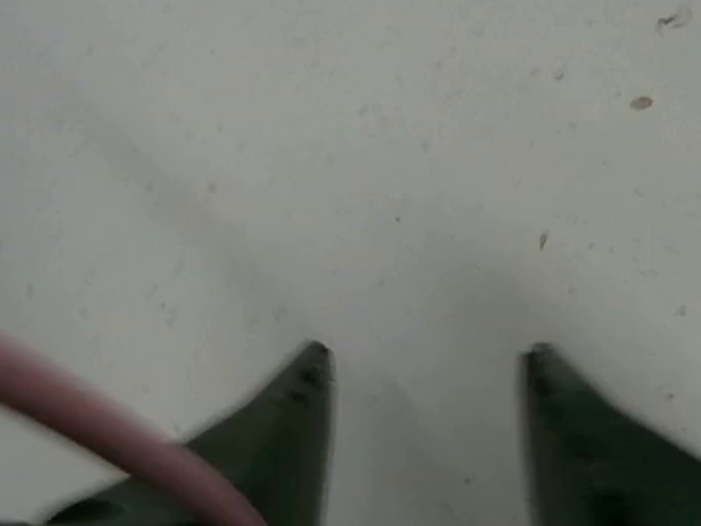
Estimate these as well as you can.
How far from the camera would you say point (253, 1) is? Roughly is fine.
0.26 meters
What's the distance from my viewpoint to point (219, 160)? Roughly is fine.
0.25 meters
What is the distance between the camera and point (408, 74)? Roughly is fine.
0.24 meters
Can you tell me whether point (62, 133) or point (628, 127) is closer to the camera?
point (628, 127)
What's the length of the vector from point (162, 68) to point (253, 1)? Roughly is fine.
0.04 meters
How far does point (162, 68) lie from the point of view of this shot? Roughly is fine.
0.27 meters
